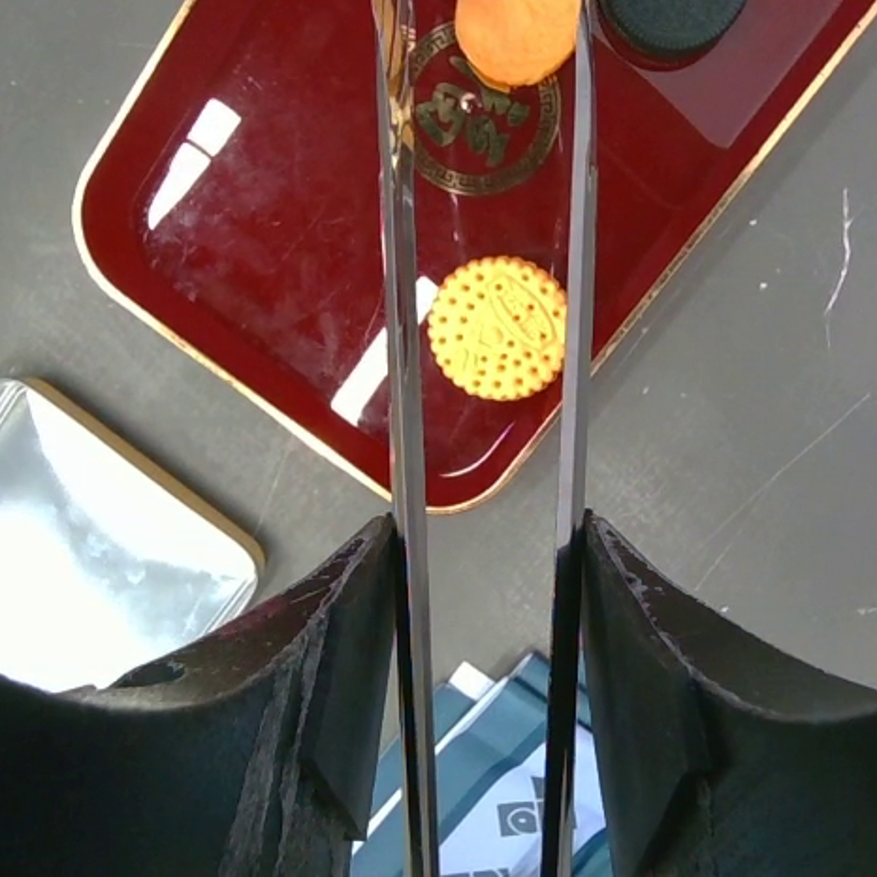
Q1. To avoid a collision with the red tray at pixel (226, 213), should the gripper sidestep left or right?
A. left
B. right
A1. B. right

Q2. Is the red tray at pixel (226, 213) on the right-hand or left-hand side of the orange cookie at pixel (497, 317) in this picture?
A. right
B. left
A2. B. left

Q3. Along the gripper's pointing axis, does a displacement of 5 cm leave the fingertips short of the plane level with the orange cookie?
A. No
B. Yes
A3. B. Yes

